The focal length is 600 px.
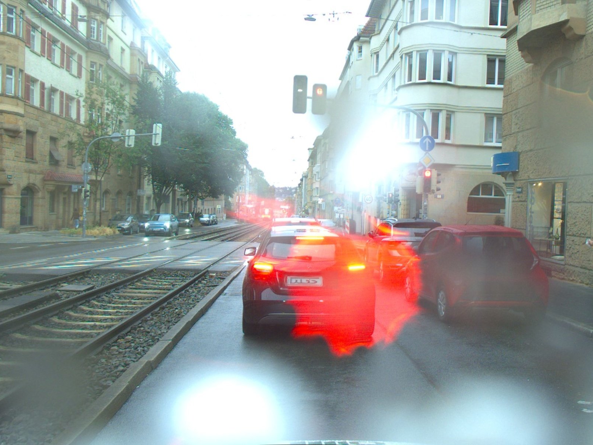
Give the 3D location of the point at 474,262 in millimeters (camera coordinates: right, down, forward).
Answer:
(2724, 579, 9086)

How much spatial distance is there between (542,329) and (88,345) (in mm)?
6316

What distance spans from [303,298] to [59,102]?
129ft

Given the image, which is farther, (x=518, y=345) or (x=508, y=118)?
(x=508, y=118)

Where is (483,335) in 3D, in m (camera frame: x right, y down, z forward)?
(2.63, 1.51, 8.40)

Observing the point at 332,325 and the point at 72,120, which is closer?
the point at 332,325

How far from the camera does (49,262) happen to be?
57.8 ft

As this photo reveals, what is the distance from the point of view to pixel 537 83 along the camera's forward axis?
662 inches

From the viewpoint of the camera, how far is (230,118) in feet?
261

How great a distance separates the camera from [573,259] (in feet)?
47.4

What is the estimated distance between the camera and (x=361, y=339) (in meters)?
7.58

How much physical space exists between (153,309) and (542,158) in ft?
37.6

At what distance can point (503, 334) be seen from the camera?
8545mm

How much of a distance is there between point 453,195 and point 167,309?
26.5 metres

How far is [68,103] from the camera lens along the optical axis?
1706 inches

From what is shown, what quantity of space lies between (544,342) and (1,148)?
3326 cm

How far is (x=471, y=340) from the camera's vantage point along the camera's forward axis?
7.72 meters

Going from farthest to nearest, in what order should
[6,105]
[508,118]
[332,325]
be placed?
[6,105] → [508,118] → [332,325]

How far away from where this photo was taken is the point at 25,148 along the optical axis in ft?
120

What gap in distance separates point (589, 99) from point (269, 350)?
10.5m

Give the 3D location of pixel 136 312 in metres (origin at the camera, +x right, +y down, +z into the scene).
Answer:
(-2.76, 1.47, 10.40)

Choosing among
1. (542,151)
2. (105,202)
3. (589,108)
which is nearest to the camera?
(589,108)

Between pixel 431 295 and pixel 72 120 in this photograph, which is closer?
pixel 431 295
